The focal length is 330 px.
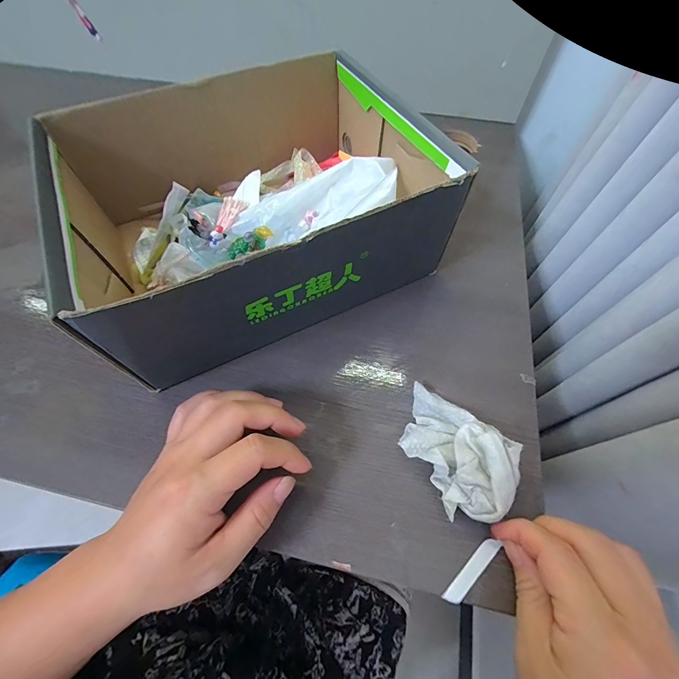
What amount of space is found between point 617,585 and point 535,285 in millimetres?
337

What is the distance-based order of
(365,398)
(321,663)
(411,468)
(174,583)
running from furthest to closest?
(321,663) → (365,398) → (411,468) → (174,583)

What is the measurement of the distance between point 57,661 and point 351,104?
0.508 metres

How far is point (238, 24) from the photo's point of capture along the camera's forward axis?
380mm

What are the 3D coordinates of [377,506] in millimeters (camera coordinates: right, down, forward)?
(26, 115, 223)

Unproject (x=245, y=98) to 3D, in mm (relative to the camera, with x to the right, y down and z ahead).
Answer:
(-96, -246, 333)

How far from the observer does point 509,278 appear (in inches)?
12.71

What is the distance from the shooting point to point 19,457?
238 mm

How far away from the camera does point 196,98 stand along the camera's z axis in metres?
0.300

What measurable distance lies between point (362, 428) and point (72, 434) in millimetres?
220

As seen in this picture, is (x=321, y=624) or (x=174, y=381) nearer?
(x=174, y=381)

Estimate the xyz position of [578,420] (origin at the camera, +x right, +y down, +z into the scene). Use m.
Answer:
(0.236, 0.080, 0.322)

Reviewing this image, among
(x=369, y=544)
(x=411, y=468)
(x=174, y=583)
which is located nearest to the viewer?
(x=174, y=583)

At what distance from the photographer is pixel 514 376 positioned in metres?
0.269

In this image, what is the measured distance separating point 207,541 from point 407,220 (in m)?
0.231

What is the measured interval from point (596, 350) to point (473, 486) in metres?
0.180

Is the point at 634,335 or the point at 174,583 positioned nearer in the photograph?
the point at 174,583

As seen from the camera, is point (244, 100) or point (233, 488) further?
point (244, 100)

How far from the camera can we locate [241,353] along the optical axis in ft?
0.914

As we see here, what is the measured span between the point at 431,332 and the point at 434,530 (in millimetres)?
154

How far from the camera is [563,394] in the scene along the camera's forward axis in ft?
1.070

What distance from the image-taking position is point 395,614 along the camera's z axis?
37.7cm

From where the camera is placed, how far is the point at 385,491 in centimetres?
22.8
